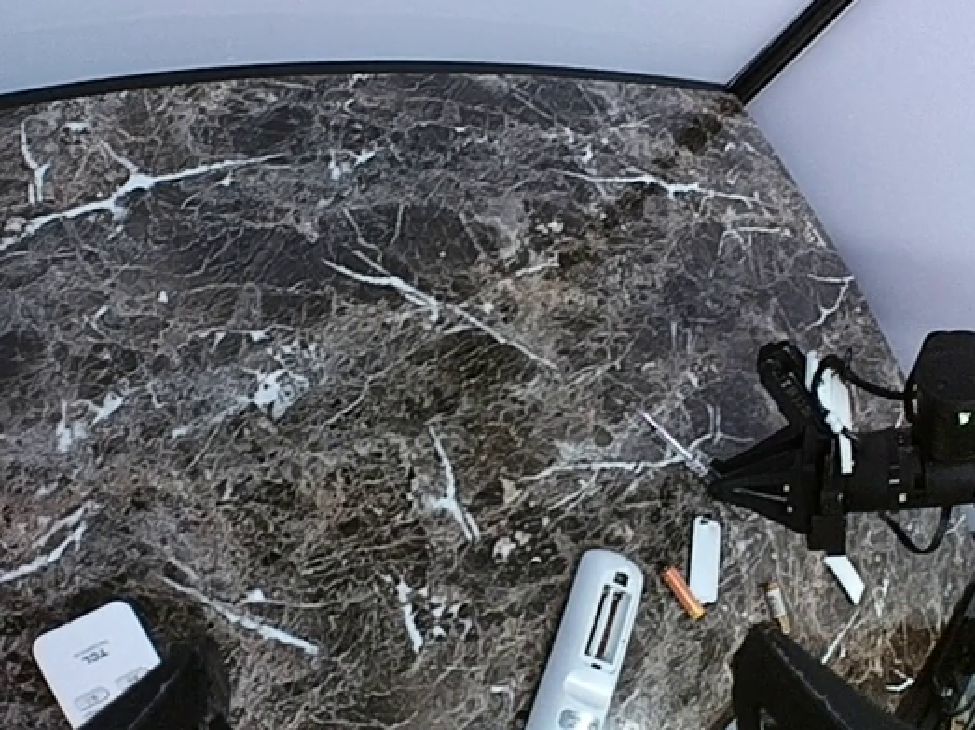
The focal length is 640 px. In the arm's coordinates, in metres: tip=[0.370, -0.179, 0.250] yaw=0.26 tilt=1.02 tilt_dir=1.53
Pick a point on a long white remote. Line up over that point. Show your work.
Long white remote: at (578, 686)
Spot straight below the gripper: (270, 667)
Error right in the picture ~ 0.163 m
Error up in the picture ~ -0.008 m
Picture right, in the arm's axes = (cos(yaw), sin(yaw)) = (cos(0.26), sin(0.26)) = (0.966, 0.257)
Picture up, in the arm's axes = (-sin(yaw), cos(yaw)) = (-0.257, 0.966)
Move = error right * picture right + error up * picture up = 0.163 * (0.966, 0.257) + (-0.008) * (-0.257, 0.966) = (0.160, 0.034) m
Target = tip + move = (0.370, -0.179) + (0.160, 0.034) = (0.530, -0.145) m
Distance to move = sqrt(0.160**2 + 0.034**2) = 0.164 m
Lined up before the move (within 0.02 m)? 0.164 >= 0.02, so no
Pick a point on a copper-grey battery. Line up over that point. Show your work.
Copper-grey battery: at (776, 602)
Spot straight below the gripper: (270, 667)
Error right in the picture ~ 0.358 m
Error up in the picture ~ 0.035 m
Picture right, in the arm's axes = (cos(yaw), sin(yaw)) = (cos(0.26), sin(0.26)) = (0.966, 0.257)
Picture up, in the arm's axes = (-sin(yaw), cos(yaw)) = (-0.257, 0.966)
Move = error right * picture right + error up * picture up = 0.358 * (0.966, 0.257) + 0.035 * (-0.257, 0.966) = (0.337, 0.126) m
Target = tip + move = (0.370, -0.179) + (0.337, 0.126) = (0.707, -0.053) m
Distance to move = sqrt(0.337**2 + 0.126**2) = 0.360 m
Lined up before the move (within 0.02 m)? 0.360 >= 0.02, so no
